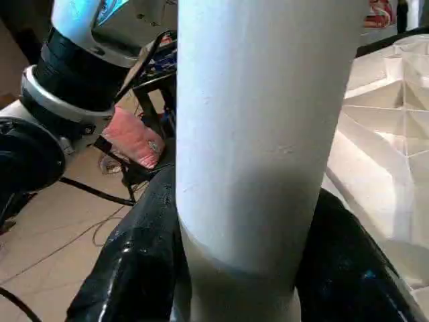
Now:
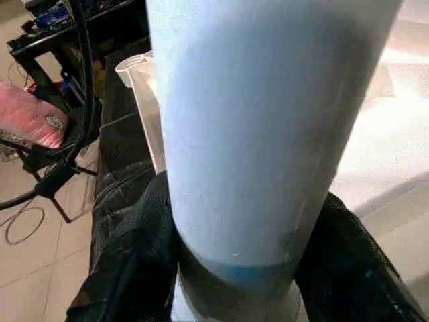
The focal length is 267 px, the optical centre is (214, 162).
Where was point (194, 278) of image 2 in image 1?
on the gripper
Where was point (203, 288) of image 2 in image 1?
on the gripper
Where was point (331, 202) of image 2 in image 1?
on the gripper
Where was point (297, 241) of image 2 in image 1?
on the gripper
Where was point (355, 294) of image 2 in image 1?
on the gripper
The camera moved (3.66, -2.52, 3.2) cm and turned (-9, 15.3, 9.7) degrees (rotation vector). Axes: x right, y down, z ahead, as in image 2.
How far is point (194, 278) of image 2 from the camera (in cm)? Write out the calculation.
In image 1: it moves with the camera, so can't triangulate
Depth: about 7.5 cm
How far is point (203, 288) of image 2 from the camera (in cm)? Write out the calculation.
In image 1: it moves with the camera, so can't triangulate
Depth: about 7.5 cm
